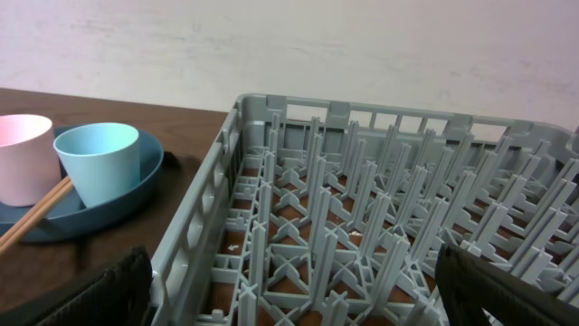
To tow the pink cup at column 29, row 158 further from the centre of the photo, which side of it should the rope be tied to, right or left? Left
Measuring x from the photo's centre, increasing to the left, is the blue plate at column 73, row 220's horizontal error positive or negative? Positive
